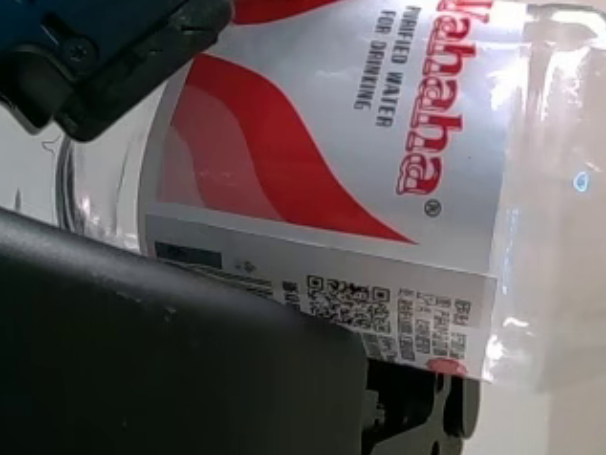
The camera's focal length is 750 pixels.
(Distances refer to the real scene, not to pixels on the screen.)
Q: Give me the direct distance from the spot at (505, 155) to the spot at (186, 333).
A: 4.4 cm.
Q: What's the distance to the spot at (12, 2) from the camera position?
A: 7.4 cm.
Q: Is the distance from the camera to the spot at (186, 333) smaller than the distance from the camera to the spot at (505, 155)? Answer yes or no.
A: Yes.
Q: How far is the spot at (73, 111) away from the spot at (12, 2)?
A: 1.4 cm.
